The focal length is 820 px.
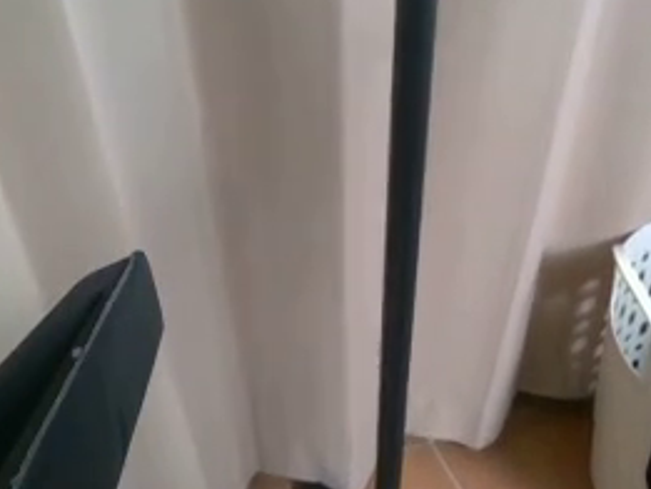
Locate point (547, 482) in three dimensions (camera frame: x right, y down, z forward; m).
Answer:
(0.298, 0.321, 1.063)

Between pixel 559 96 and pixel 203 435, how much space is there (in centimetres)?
48.8

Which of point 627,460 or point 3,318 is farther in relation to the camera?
point 627,460

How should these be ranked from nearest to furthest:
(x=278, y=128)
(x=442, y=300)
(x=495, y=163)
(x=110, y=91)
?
1. (x=110, y=91)
2. (x=278, y=128)
3. (x=495, y=163)
4. (x=442, y=300)

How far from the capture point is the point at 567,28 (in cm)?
70.8

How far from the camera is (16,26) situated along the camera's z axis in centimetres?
56.5

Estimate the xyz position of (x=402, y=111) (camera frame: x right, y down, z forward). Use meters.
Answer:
(0.044, -0.076, 0.474)

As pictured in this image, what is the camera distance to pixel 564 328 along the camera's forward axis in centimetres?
106.0

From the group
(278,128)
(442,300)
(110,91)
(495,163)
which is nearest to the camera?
(110,91)

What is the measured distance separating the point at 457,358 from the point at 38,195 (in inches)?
20.91

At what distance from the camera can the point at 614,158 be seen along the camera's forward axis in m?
0.888

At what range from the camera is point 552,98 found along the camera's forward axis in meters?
0.749

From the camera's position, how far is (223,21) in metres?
0.656

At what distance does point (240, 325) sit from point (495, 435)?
405mm

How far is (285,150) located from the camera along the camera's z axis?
71.2cm

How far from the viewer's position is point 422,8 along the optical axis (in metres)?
0.435

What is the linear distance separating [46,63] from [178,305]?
0.246 meters

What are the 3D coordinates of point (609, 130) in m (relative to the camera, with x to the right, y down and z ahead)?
(0.305, -0.122, 0.869)

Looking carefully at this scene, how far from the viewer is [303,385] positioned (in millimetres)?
904

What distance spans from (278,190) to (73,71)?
22.5 centimetres

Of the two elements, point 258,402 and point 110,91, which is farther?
point 258,402

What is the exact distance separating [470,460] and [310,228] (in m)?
0.508

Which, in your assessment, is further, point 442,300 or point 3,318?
point 442,300
